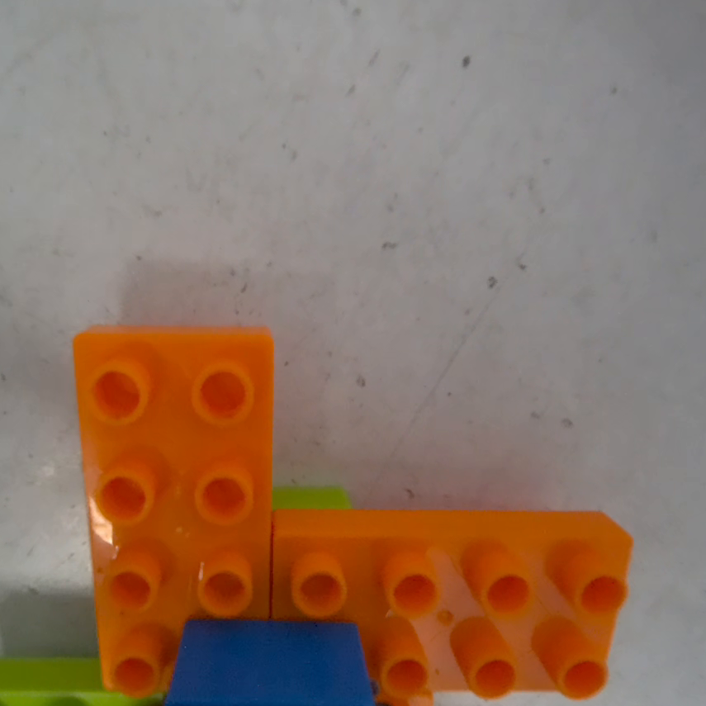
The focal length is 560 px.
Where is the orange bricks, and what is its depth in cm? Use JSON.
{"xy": [177, 485], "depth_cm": 9.1}
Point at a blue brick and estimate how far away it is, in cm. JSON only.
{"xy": [269, 673], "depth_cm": 8.7}
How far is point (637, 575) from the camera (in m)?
0.119
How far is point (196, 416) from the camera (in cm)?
8.8
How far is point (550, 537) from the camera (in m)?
0.097
